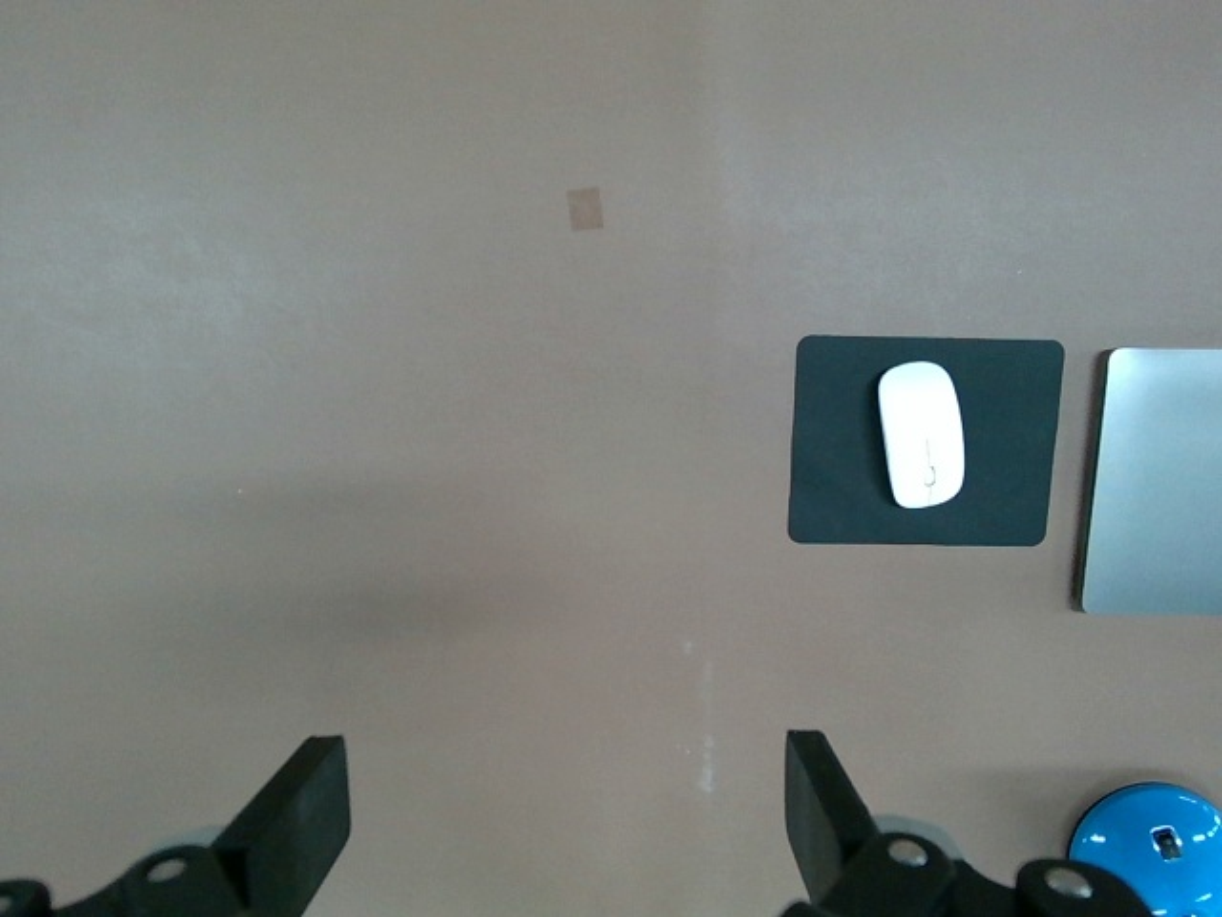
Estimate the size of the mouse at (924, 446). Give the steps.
Physical span ≈ 11.0 cm
Edges: (913, 361), (932, 505)
Apparent span = √((932 - 913)² + (505 - 361)²) = 145 px
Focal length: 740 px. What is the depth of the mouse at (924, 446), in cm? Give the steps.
Distance from the camera = focal length · physical span / apparent span = 740 · 11.0 / 145 = 56.1 cm
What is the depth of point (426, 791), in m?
0.612
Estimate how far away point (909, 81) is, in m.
0.530
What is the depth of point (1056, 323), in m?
0.558
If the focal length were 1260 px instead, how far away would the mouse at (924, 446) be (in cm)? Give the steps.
Distance from the camera = focal length · physical span / apparent span = 1260 · 11.0 / 145 = 95.6 cm
